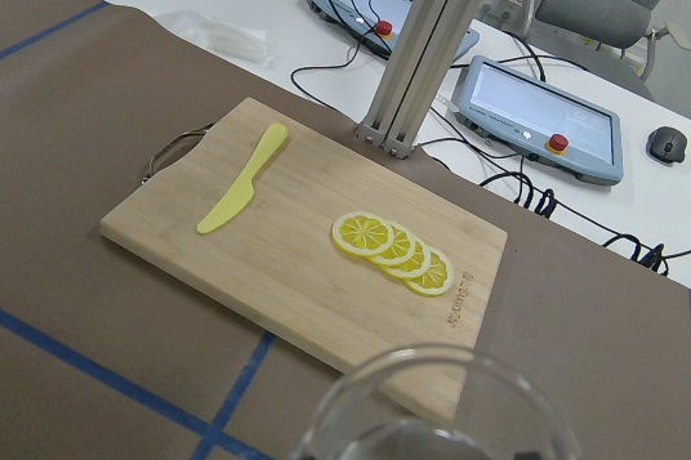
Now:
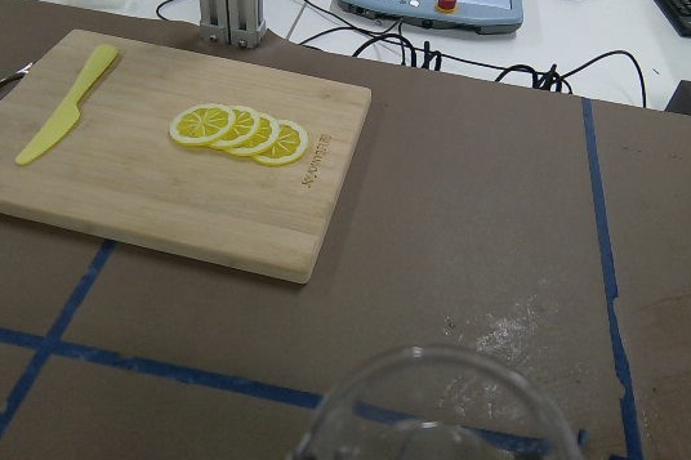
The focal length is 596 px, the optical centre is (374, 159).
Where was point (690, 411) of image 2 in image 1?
out of view
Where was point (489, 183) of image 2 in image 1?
[606, 362]
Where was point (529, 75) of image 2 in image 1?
[633, 245]
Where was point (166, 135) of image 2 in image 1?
[329, 236]
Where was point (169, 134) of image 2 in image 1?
[332, 236]
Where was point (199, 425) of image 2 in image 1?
out of view
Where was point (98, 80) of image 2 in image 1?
[269, 159]
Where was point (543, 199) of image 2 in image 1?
[654, 392]
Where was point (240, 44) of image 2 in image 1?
[391, 152]
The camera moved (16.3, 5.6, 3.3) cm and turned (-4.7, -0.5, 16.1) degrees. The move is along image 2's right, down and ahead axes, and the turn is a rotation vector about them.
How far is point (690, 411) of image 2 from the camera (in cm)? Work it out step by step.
In image 1: out of view, so can't triangulate
Estimated depth ~ 41.1 cm
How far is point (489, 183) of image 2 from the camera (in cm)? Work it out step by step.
In image 1: (606, 362)
Lens distortion: small
Corrected for the turn = (606, 362) rotated by (4.7, 0.5, -16.1) degrees = (647, 239)
Disparity in x = 647 - 489 = 158 px
Pixels from centre = 647 - 374 = 273 px
Depth = (focal length * move right - pixels from centre * move ahead) / disparity = (596 * 16.3 - 273 * 3.3) / 158 = (9714.8 - 900.9) / 158 = 8813.9 / 158 = 55.8 cm
